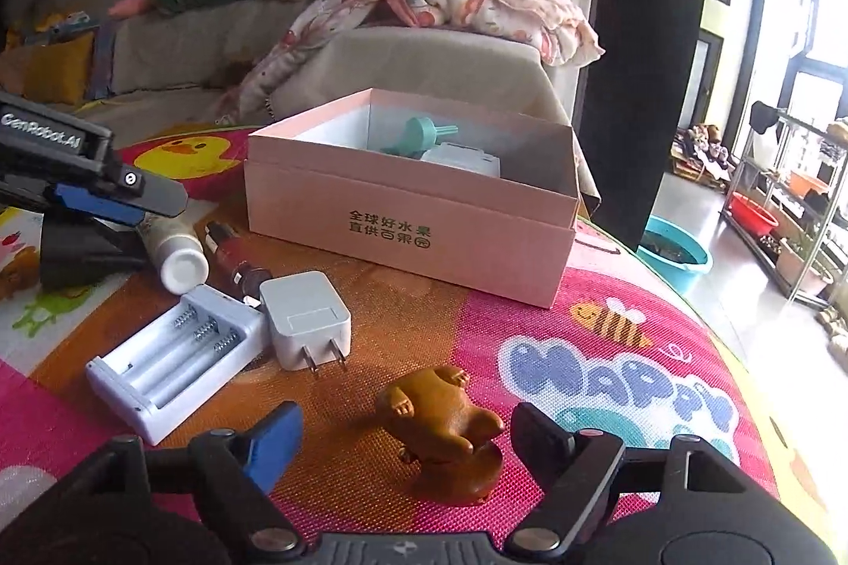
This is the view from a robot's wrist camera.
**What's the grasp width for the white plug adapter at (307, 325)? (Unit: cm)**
Roughly 3.6cm.

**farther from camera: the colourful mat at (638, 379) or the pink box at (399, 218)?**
The pink box is further.

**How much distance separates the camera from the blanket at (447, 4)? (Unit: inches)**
It's 17.5in away.

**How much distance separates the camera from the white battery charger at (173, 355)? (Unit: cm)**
17.9cm, roughly.

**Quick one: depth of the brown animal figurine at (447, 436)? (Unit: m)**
Roughly 0.132m.

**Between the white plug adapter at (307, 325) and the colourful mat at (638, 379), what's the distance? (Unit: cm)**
Approximately 16.4cm.

